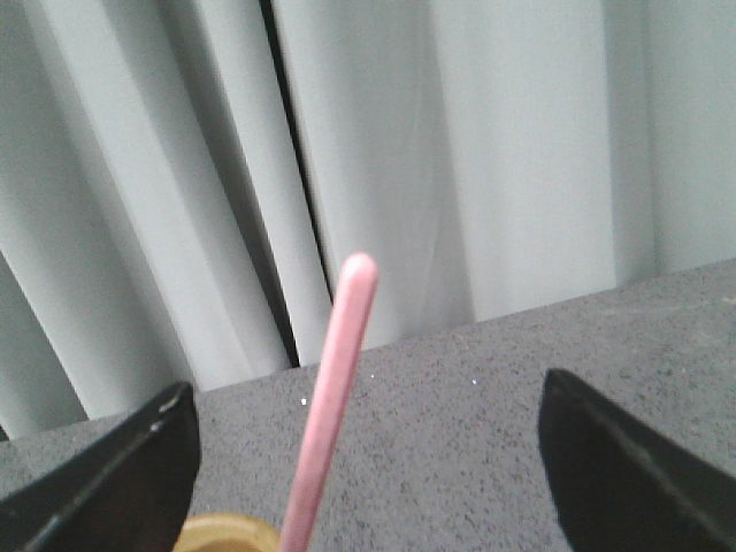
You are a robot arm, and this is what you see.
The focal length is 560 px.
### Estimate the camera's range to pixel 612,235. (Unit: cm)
About 46.5 cm.

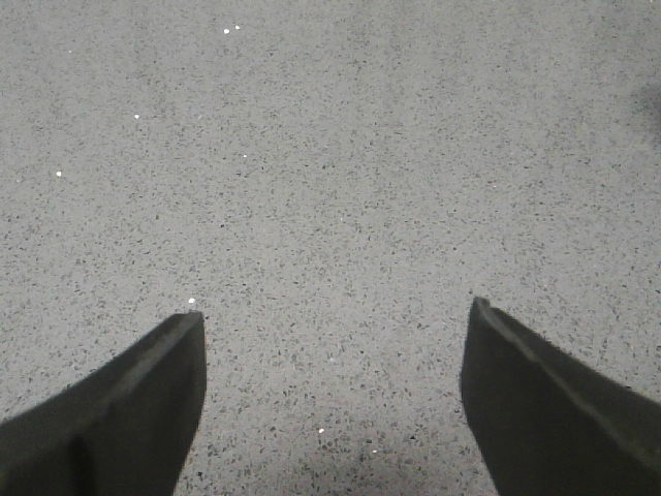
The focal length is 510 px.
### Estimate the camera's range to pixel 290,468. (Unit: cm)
About 26.5 cm.

